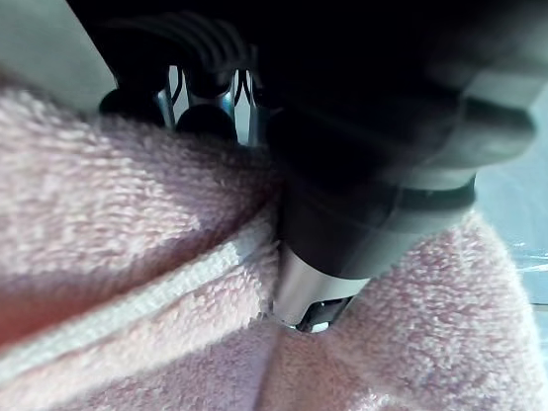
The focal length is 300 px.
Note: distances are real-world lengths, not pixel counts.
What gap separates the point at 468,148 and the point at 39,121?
0.108 meters

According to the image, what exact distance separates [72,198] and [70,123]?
0.074 ft

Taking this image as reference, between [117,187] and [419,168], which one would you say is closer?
[419,168]

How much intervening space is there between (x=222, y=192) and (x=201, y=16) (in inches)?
1.92

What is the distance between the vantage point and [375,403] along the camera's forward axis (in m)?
0.107

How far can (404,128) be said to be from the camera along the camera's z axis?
4.9cm

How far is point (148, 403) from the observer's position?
0.105 metres

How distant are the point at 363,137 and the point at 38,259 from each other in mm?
99

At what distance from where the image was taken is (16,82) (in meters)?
0.086

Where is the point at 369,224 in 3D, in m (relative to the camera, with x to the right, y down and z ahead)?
(0.020, 0.004, 0.062)

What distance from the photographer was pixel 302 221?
72 mm

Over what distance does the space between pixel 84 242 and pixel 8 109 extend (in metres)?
0.042

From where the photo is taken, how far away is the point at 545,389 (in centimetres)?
10.5

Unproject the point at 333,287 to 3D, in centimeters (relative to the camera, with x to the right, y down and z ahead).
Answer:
(1.5, 2.1, 7.4)

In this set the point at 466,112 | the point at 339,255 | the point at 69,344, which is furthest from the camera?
the point at 69,344

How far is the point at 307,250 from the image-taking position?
74mm

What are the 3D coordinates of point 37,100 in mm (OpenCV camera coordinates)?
(-69, -30, 87)

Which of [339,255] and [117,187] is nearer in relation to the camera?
[339,255]

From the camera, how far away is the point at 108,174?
9.4cm

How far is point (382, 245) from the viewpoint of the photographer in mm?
68

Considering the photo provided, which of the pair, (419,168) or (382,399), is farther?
(382,399)

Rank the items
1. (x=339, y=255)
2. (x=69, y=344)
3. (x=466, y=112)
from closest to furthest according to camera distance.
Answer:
(x=466, y=112)
(x=339, y=255)
(x=69, y=344)
